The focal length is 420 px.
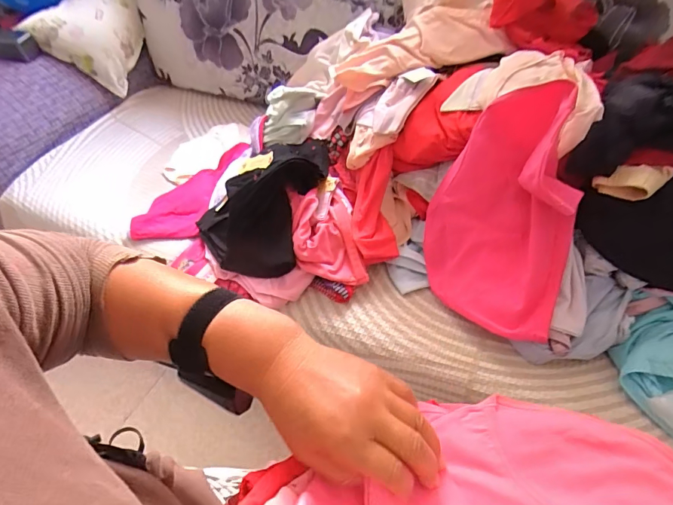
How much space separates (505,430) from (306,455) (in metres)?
0.163

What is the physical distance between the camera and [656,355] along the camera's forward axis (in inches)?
18.62

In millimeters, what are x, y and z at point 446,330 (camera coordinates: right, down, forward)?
(146, 104, 562)

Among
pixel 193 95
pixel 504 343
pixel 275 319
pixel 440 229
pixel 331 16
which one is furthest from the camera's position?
pixel 193 95

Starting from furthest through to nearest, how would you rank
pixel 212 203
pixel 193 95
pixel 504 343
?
1. pixel 193 95
2. pixel 212 203
3. pixel 504 343

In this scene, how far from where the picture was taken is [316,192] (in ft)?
2.092

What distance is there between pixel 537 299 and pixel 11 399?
498mm

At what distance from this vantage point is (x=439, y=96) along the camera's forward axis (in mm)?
636

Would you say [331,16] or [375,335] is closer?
[375,335]

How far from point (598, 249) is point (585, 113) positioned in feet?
0.550

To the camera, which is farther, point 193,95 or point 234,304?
point 193,95

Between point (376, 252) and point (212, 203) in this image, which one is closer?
point (376, 252)

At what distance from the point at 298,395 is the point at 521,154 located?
400 millimetres

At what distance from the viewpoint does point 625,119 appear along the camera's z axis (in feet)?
1.556

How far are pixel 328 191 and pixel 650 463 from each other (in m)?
0.488

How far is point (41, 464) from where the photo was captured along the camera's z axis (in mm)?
217

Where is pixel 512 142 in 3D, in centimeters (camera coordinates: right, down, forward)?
(21.5, -13.4, 51.7)

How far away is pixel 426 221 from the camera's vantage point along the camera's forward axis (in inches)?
23.95

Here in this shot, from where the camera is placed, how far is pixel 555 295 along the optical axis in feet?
1.653

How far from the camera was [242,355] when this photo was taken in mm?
310

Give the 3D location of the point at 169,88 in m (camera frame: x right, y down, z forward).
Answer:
(-0.447, -0.440, 1.130)

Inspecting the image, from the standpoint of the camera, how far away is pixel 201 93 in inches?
42.97

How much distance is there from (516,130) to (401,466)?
40.8 centimetres
